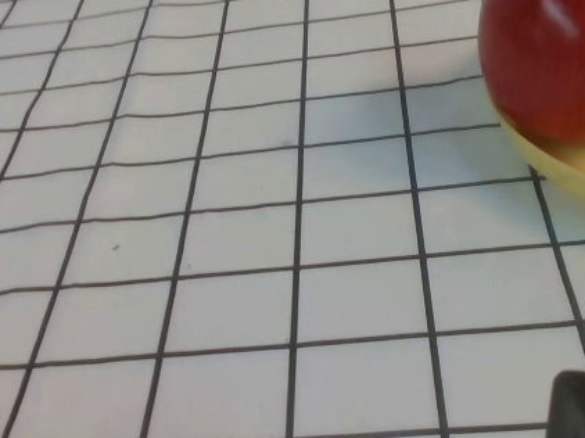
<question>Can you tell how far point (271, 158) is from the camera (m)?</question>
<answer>About 0.377 m from the camera.</answer>
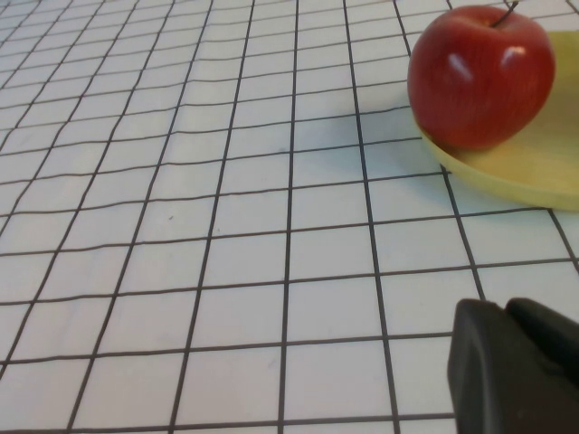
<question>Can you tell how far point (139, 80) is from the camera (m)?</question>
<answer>About 0.499 m from the camera.</answer>
